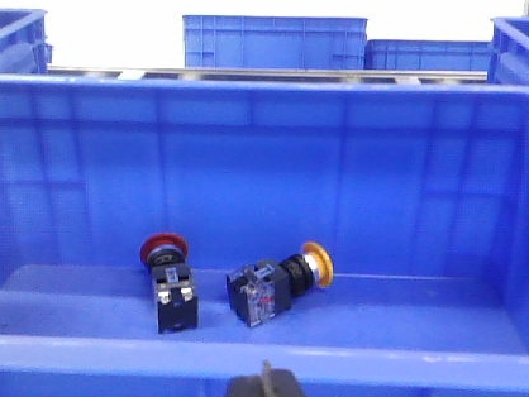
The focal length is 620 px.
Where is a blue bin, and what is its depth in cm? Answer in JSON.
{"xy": [219, 42], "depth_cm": 146.0}
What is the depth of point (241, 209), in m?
0.502
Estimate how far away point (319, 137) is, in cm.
47.1
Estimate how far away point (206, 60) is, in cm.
147.6
